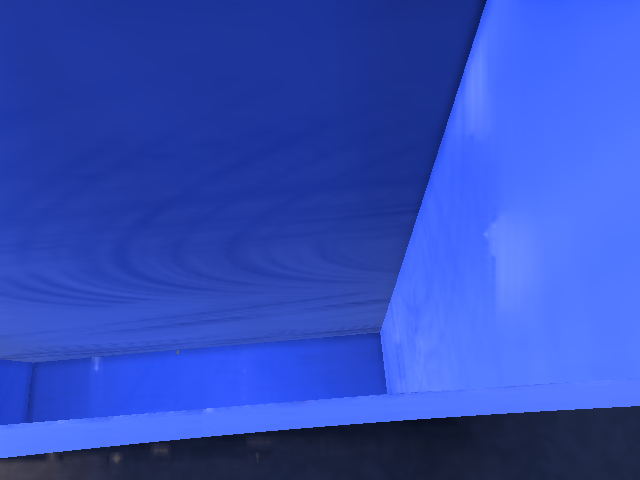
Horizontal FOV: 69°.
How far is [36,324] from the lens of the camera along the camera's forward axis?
0.81 meters

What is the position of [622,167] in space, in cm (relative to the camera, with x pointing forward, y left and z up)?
(11.9, -7.7, 1.8)

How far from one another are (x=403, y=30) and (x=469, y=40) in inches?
1.38

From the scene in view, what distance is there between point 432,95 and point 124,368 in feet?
4.18

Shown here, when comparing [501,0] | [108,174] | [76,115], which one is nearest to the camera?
[501,0]

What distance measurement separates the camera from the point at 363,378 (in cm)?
123.9

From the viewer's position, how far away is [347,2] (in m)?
0.20

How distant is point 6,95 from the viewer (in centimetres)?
23.9

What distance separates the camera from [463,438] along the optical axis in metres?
1.19

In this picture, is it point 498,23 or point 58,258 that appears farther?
point 58,258

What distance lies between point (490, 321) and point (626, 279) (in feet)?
0.42

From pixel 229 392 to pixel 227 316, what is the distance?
46.9 centimetres

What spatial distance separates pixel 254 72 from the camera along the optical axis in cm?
23.7

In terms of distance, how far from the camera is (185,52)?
22.0 cm

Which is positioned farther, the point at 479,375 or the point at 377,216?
the point at 377,216

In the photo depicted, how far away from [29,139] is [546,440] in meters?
1.29

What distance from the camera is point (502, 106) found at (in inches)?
7.78

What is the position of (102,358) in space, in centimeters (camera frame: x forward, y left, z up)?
(131.2, 60.9, -33.2)

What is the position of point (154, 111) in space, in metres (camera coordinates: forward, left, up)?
(0.262, 0.092, 0.072)

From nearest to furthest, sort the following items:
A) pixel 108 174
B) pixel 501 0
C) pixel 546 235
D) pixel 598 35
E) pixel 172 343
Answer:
pixel 598 35, pixel 546 235, pixel 501 0, pixel 108 174, pixel 172 343

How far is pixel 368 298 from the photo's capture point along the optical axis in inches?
32.06

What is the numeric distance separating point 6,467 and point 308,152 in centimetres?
141.8

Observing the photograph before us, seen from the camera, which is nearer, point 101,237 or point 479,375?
point 479,375
